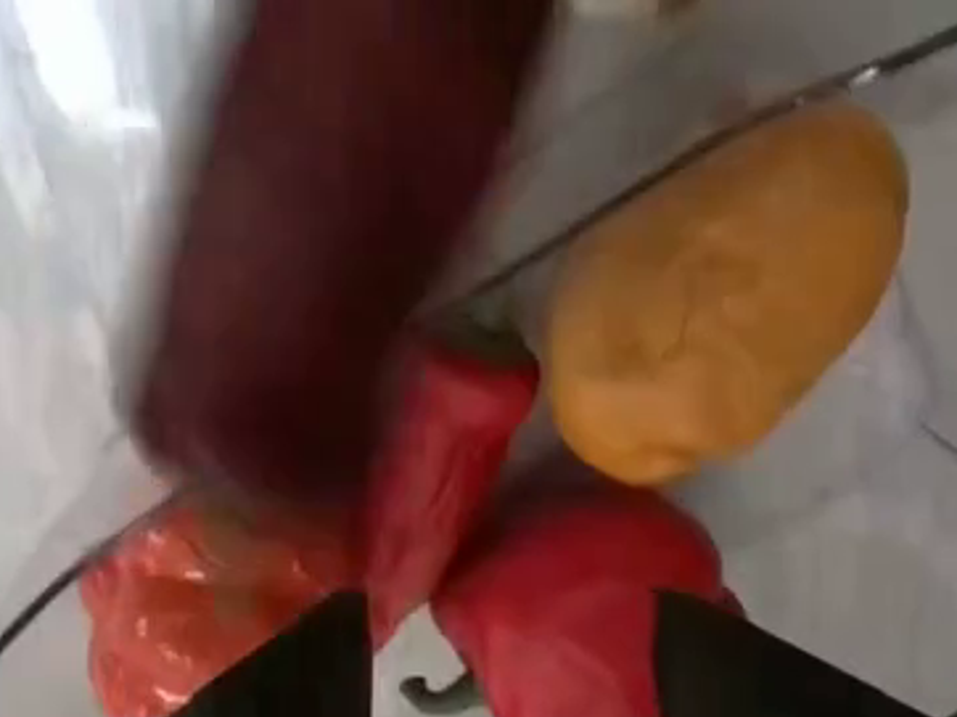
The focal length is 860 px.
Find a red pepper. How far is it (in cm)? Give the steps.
Pixel: (559, 572)
Edges: (485, 693), (718, 558)
Size in the image = √((718 − 485)² + (693 − 558)²) = 269 px
Real size ≈ 7.1 cm
Depth = focal length × real size / size in the image = 860 × 7.1 / 269 = 22.7 cm
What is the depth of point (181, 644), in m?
0.19
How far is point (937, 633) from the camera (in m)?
0.33
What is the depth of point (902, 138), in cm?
22.7
